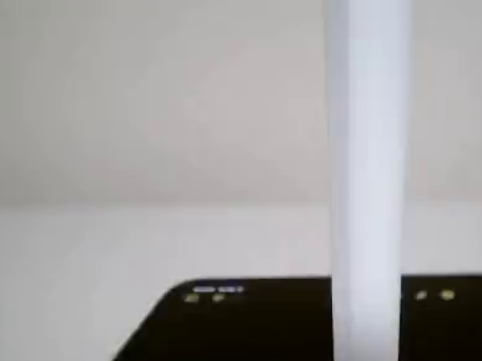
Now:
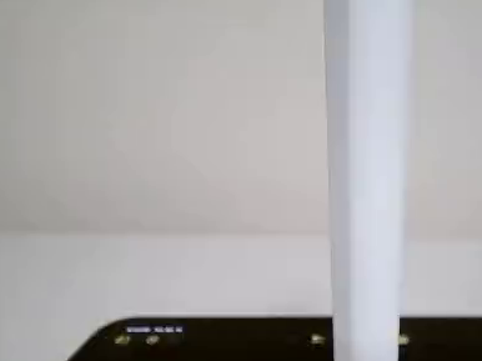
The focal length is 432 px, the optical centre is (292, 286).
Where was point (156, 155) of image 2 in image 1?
[178, 131]
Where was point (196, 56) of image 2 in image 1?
[214, 31]
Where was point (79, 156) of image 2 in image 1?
[104, 135]
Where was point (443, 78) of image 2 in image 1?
[460, 43]
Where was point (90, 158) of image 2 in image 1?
[115, 136]
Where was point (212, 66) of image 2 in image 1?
[230, 41]
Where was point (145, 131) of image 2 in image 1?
[167, 108]
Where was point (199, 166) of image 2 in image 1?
[219, 141]
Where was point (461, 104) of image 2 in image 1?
[477, 69]
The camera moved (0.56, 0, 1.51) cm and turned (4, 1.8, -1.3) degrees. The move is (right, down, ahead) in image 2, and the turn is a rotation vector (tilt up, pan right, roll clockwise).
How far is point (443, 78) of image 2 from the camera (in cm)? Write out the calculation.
Match in image 1: (460, 43)
Lens distortion: small
Corrected for the turn = (460, 43) rotated by (-4, -1.8, 1.3) degrees = (444, 87)
Shift in y = 87 - 78 = 9 px, too small to triangulate
Depth by eye: about 28.4 cm
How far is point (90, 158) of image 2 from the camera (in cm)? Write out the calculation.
Match in image 1: (115, 136)
Lens distortion: small
Corrected for the turn = (115, 136) rotated by (-4, -1.8, 1.3) degrees = (106, 163)
Shift in x = 106 - 90 = 16 px
Pixels from centre = 106 - 292 = -186 px
Depth = (focal length * move right - pixels from centre * move ahead) / shift = (432 * 0.56 - (-186) * 1.51) / 16 = (241.92 - (-280.86)) / 16 = 522.78 / 16 = 32.7 cm
